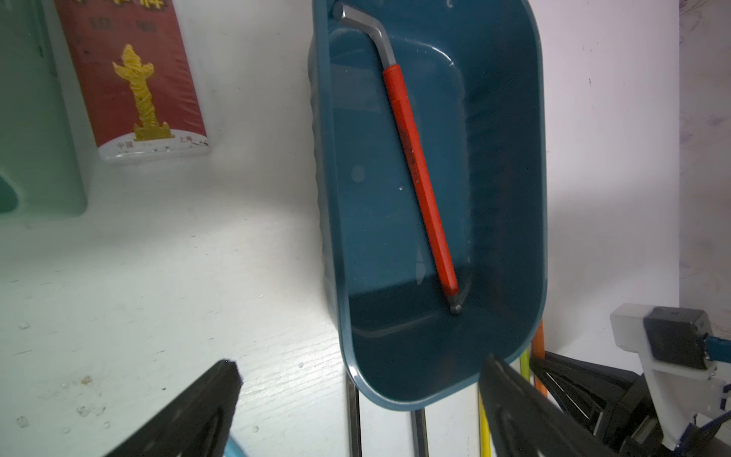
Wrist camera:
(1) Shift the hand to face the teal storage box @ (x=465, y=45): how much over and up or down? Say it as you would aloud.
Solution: Eighty-five millimetres to the right and one hundred sixteen millimetres up
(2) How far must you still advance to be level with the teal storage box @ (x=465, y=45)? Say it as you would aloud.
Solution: One hundred eighty-four millimetres
